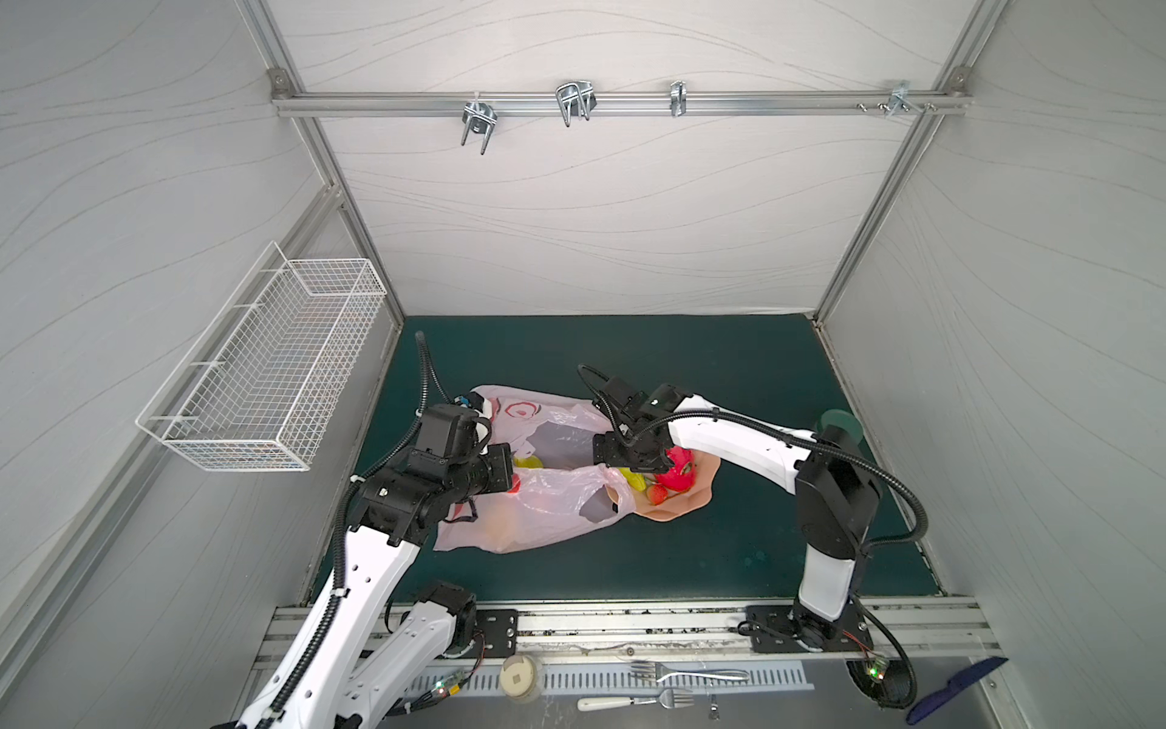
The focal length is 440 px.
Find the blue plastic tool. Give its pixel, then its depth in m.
(954, 685), 0.703 m
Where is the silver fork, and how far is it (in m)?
(647, 670), 0.712 m
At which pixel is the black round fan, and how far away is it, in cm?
(883, 681), 73.3 cm
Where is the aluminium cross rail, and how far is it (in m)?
(283, 102), 0.787 m
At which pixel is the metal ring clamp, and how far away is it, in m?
(678, 105), 0.802 m
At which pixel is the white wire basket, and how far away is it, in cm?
(263, 384), 70.0 cm
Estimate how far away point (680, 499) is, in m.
0.879
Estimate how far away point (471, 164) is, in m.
0.947
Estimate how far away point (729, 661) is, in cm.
73.2
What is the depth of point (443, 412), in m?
0.533
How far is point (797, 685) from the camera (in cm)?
71.2
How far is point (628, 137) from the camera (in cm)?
89.6
